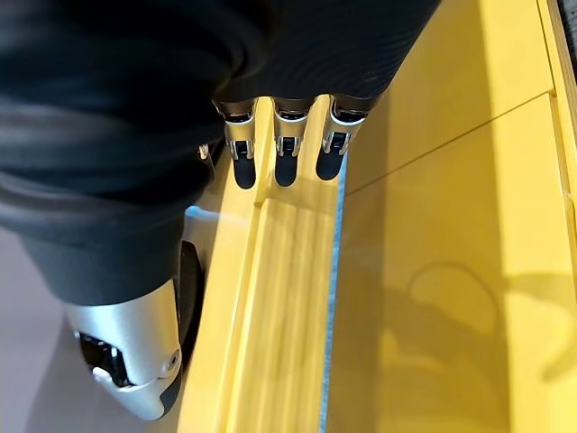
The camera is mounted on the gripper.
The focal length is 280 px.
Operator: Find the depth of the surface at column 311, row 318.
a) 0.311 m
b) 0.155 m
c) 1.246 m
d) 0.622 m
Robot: b)
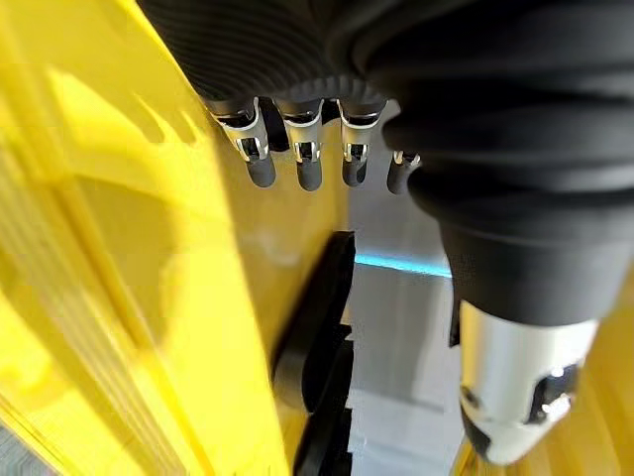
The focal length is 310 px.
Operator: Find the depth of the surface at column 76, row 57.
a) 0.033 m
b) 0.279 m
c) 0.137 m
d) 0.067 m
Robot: c)
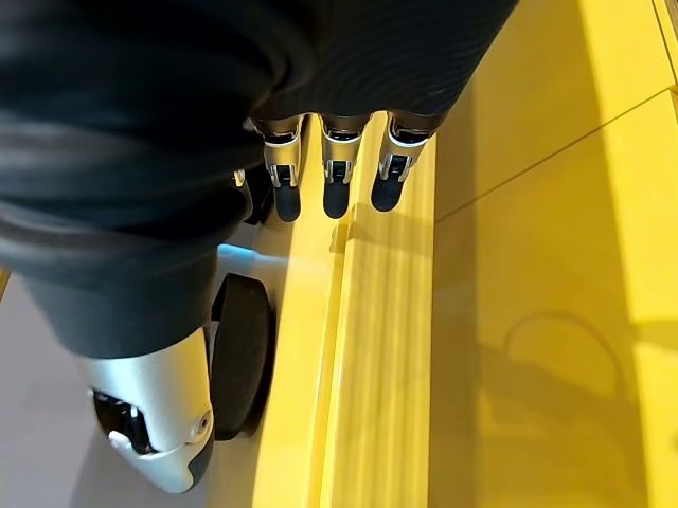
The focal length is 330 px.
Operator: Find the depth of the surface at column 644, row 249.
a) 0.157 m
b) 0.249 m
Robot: b)
